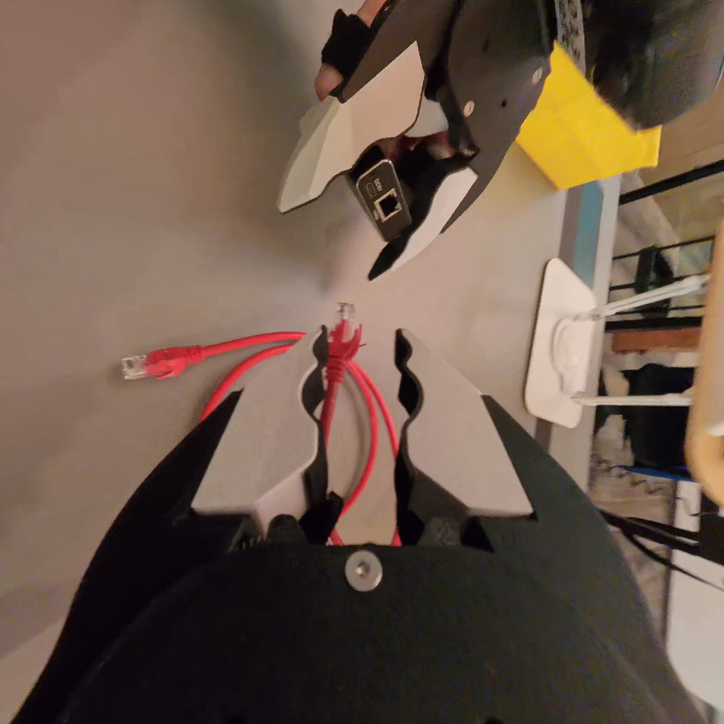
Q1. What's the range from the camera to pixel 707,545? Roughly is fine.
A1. 109 cm

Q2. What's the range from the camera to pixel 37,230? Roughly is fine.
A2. 15 cm

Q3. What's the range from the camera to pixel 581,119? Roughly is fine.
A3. 33 cm

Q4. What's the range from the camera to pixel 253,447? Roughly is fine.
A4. 8 cm

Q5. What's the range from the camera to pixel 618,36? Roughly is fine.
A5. 10 cm

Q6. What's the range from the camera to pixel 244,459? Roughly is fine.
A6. 7 cm

